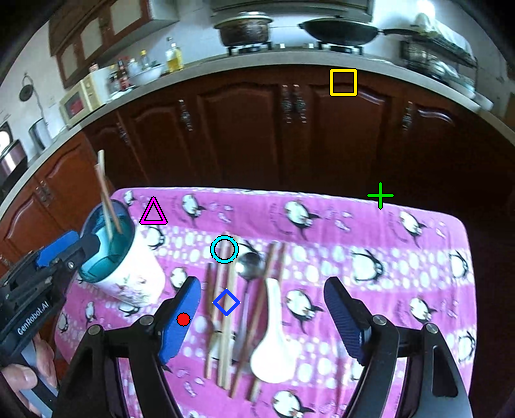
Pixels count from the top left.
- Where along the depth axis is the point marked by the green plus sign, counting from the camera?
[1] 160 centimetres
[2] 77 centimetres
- [2]
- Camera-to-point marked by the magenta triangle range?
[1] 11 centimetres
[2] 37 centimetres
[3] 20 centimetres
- [2]
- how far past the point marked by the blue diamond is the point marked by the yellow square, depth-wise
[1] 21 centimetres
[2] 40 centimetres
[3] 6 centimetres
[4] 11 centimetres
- [1]
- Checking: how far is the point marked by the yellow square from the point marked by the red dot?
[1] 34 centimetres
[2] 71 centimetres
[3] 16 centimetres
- [2]
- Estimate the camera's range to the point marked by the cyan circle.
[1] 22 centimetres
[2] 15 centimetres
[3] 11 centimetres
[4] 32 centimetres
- [4]
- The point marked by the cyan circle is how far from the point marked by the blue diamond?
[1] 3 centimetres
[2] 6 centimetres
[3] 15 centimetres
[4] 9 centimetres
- [4]
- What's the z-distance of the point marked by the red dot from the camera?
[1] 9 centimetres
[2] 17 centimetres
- [1]
